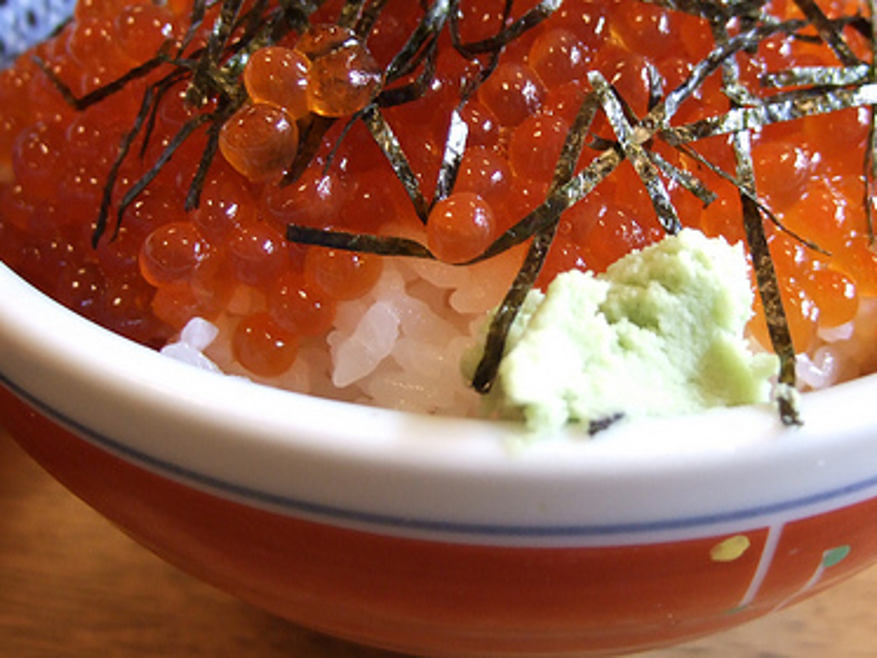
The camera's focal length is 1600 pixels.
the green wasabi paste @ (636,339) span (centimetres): 2.5
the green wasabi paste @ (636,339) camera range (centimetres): 13.8
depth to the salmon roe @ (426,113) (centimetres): 16.4
